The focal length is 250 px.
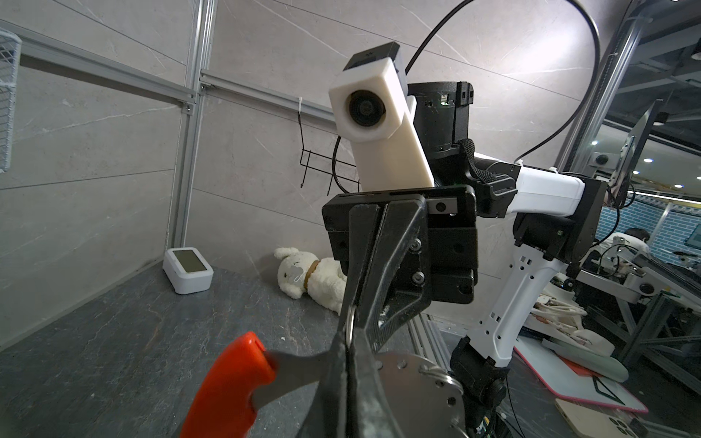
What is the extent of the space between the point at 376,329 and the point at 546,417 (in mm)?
705

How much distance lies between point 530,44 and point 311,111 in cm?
58.7

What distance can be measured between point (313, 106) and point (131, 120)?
0.391m

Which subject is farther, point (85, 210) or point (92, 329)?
point (85, 210)

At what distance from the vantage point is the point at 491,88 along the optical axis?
65.3 centimetres

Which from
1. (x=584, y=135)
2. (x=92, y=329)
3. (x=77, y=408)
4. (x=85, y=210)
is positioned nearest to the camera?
(x=77, y=408)

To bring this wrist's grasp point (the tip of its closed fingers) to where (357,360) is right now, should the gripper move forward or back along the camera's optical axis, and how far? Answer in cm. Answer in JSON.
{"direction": "back", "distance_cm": 1.9}

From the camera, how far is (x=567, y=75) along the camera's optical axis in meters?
0.643

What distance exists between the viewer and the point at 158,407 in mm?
355

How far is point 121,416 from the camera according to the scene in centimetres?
33.3

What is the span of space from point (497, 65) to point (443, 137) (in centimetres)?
59.6

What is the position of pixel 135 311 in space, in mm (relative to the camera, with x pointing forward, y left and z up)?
(493, 432, -197)

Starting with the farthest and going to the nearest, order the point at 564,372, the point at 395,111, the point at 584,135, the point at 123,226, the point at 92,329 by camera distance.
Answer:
the point at 564,372, the point at 584,135, the point at 123,226, the point at 92,329, the point at 395,111

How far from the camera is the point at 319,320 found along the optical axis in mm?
621

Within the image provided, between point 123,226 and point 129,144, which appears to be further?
point 123,226

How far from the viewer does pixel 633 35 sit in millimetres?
594

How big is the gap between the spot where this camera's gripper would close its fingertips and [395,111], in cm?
10.8

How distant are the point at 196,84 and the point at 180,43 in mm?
86

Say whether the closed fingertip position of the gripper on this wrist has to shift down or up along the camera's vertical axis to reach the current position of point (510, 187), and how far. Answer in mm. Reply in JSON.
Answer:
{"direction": "up", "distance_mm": 72}

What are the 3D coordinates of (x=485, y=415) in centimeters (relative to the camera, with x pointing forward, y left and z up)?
(47.6, -26.2, -37.9)

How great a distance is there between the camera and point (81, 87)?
406mm

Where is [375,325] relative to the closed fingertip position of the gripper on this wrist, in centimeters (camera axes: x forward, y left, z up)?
(1.4, -1.2, 0.3)

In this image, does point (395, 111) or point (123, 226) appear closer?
point (395, 111)

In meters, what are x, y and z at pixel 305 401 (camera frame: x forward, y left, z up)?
(0.421, 0.077, -0.312)

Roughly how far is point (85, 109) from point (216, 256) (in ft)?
1.509

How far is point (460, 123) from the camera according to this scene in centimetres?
23.1

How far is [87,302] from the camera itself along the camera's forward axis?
0.480 metres
